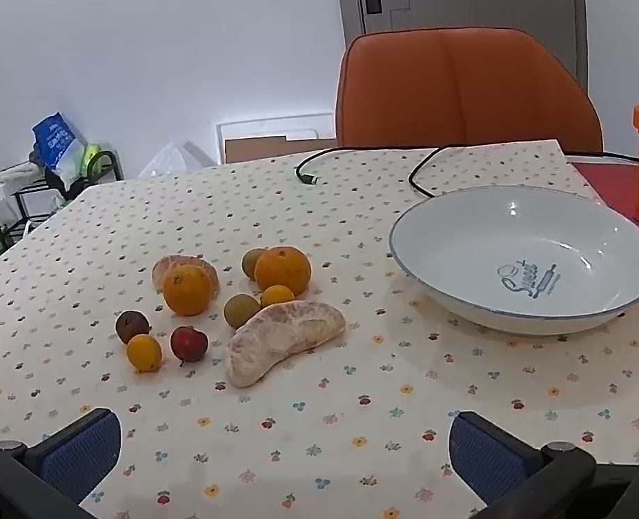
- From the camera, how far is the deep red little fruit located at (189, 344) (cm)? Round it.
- Close to 33 cm.
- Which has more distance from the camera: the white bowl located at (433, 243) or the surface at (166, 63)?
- The surface at (166, 63) is further.
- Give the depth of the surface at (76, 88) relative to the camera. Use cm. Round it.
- Around 193 cm.
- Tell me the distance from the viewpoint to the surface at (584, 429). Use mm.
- That's 247 mm.
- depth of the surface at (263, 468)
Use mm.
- Roughly 251 mm from the viewpoint.
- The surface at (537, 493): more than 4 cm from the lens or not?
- yes
